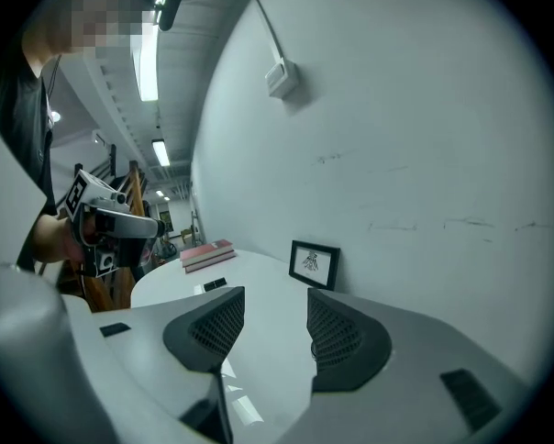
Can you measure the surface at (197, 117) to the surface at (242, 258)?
204.2cm.
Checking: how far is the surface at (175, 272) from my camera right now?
54.2cm.
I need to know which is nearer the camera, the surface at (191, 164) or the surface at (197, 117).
The surface at (197, 117).
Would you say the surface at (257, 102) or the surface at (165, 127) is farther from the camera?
The surface at (165, 127).
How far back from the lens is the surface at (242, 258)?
63.0cm.
